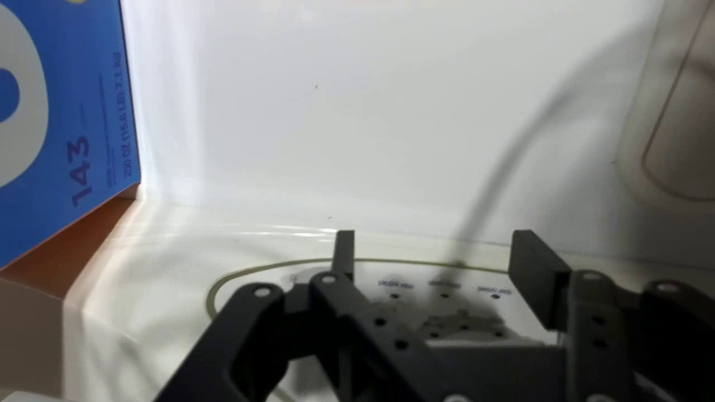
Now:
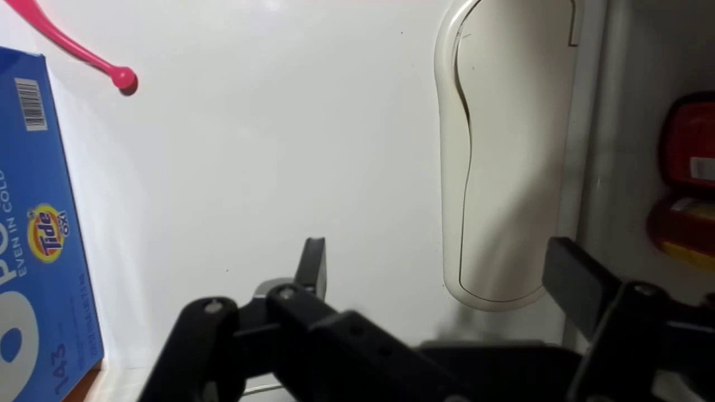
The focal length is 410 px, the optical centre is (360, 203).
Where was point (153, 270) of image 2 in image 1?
[214, 71]
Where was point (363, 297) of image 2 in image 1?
[495, 162]
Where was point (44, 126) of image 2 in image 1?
out of view
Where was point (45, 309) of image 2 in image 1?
[61, 71]
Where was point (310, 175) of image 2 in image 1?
out of view
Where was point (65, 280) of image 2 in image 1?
[94, 47]
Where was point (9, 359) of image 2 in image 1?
[2, 118]
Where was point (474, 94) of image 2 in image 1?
out of view
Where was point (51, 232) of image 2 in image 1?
out of view
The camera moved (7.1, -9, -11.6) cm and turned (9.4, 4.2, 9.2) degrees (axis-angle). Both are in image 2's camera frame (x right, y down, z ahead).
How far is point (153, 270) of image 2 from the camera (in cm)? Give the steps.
Match in image 1: (214, 71)
Lens distortion: small
Corrected for the turn = (214, 71) rotated by (-9.4, -4.2, -9.2) degrees = (171, 166)
Parallax in y = 166 - 270 = -104 px
Pixels from centre = 166 - 203 = -37 px
Depth = (focal length * move down - pixels from centre * move ahead) / parallax = (410 * (-9) - (-37) * (-11.6)) / (-104) = (-3690 - 429.2) / (-104) = -4119.2 / (-104) = 39.6 cm
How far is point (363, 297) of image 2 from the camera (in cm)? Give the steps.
Match in image 1: (495, 162)
Lens distortion: small
Corrected for the turn = (495, 162) rotated by (-9.4, -4.2, -9.2) degrees = (459, 211)
Parallax in x = 459 - 363 = 96 px
Pixels from centre = 459 - 360 = 99 px
Depth = (focal length * move right - pixels from centre * move ahead) / parallax = (410 * 7.1 - 99 * (-11.6)) / 96 = (2911 - (-1148.4)) / 96 = 4059.4 / 96 = 42.3 cm
